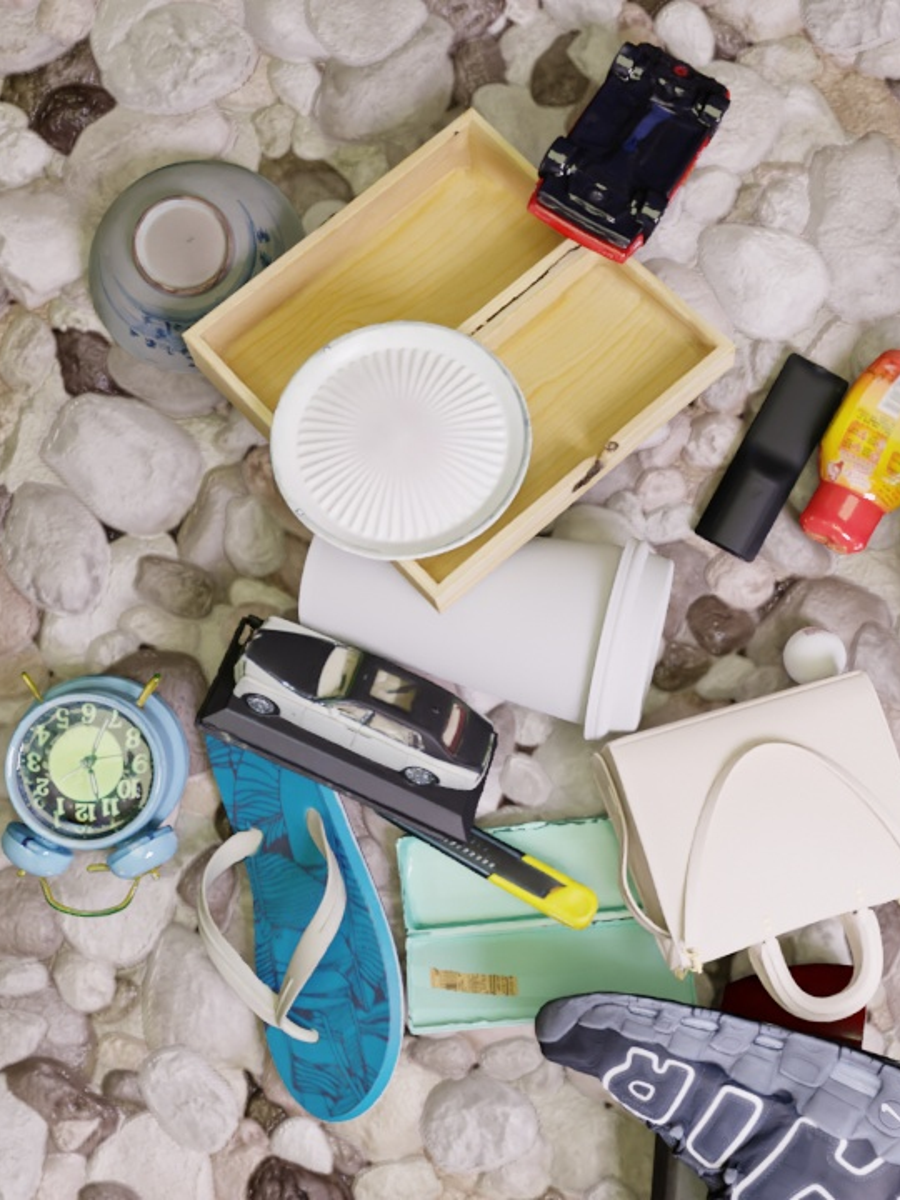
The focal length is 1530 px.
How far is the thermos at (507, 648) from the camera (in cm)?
97.7
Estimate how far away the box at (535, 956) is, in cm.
100.0
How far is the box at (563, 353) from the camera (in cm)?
96.6
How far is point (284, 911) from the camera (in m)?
0.949
